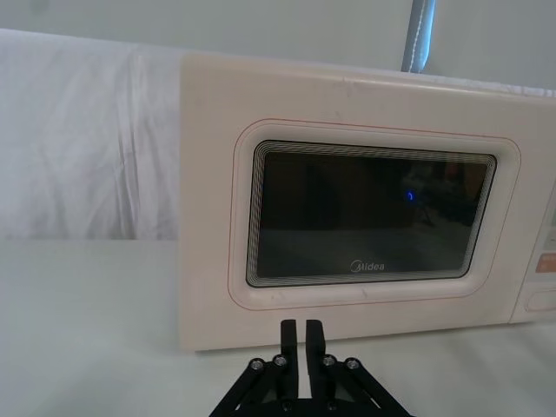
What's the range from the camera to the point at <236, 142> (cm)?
24.5 cm or so.

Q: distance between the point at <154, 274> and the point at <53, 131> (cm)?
Looks like 31.0 cm.

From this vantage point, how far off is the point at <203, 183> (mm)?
That's 249 mm.

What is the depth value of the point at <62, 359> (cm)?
Roughly 30.5 cm from the viewpoint.

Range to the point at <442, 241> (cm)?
It's roughly 33.6 cm from the lens.

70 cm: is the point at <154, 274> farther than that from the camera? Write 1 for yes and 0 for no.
0

